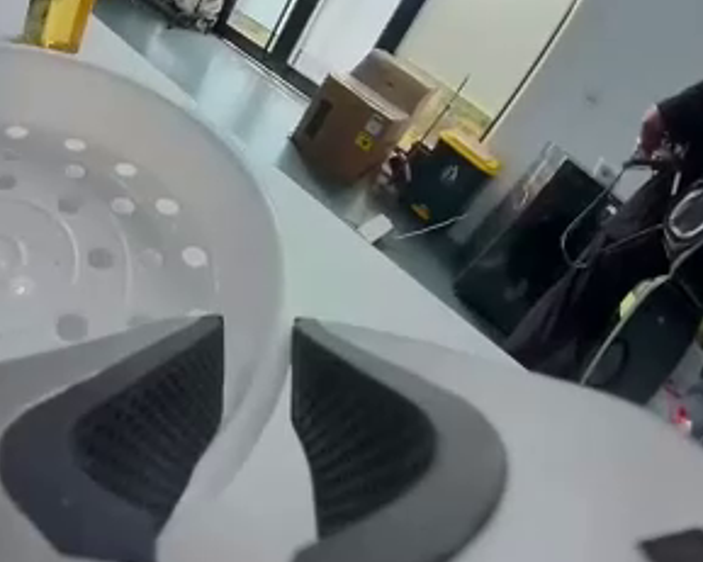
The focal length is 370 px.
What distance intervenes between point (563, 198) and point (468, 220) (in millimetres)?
768

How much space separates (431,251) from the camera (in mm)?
2135

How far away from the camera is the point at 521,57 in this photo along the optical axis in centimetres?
216.8

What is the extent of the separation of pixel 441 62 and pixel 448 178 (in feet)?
3.213

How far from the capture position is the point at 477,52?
7.372ft

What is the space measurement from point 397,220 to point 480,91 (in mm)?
1182

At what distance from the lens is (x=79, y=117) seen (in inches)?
5.10

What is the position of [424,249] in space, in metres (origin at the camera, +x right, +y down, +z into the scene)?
(0.405, -0.165, 2.104)

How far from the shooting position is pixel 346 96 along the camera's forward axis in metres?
1.852

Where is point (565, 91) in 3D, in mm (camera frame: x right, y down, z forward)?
(1390, -1047, 2001)

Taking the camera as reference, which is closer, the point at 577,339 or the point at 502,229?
the point at 577,339

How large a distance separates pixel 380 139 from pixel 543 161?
86.7cm

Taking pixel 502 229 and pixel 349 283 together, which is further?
pixel 502 229

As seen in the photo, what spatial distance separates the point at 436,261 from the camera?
2.095 meters

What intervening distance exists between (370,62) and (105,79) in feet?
7.696

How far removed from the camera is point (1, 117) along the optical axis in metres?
0.109

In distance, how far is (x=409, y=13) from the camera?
87.35 inches

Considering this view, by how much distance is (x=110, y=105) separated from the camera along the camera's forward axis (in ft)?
0.434

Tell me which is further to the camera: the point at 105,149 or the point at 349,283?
the point at 349,283

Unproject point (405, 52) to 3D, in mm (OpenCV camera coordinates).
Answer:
(472, -1636, 2391)

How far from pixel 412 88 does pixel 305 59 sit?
1.180 m

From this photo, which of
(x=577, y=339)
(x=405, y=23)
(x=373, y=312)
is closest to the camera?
(x=373, y=312)

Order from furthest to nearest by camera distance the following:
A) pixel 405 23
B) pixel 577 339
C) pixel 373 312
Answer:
pixel 405 23 > pixel 577 339 > pixel 373 312
